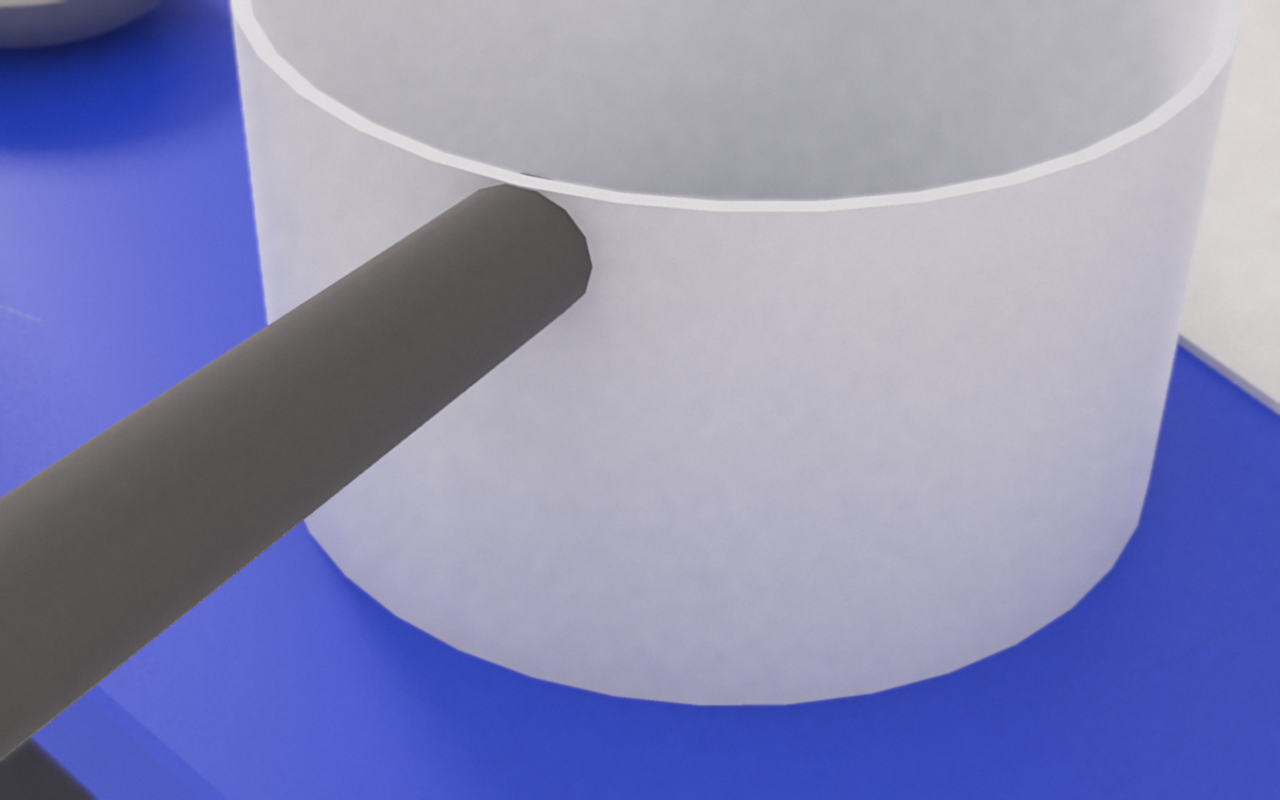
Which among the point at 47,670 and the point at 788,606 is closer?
the point at 47,670

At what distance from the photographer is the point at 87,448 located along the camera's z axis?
0.877 ft

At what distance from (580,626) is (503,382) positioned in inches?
1.85

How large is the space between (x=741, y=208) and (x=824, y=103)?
6.90 inches

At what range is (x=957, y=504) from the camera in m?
0.388

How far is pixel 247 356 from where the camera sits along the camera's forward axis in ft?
0.952

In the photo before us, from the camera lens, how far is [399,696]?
40.3cm

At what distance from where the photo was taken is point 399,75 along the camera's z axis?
48.5cm

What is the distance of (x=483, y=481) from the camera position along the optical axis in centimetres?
38.8

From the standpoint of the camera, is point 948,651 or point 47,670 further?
point 948,651

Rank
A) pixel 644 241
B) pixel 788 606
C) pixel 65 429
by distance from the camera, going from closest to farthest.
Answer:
pixel 644 241 < pixel 788 606 < pixel 65 429

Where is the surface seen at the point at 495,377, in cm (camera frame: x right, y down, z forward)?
(-2.2, -0.3, 37.5)

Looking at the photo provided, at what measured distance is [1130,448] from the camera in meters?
0.417

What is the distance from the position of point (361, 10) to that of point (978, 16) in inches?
4.83

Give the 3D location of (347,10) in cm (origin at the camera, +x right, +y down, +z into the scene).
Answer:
(-5.5, -7.4, 46.4)

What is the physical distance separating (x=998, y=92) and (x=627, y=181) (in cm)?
8.4

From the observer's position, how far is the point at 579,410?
372 mm

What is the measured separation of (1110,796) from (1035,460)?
0.054 m

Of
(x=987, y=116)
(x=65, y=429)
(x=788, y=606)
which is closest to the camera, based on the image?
(x=788, y=606)

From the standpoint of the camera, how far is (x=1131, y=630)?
0.420 meters

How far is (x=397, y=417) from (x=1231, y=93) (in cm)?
33.3

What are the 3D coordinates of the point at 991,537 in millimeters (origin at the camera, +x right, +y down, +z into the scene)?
(57, 22, 397)
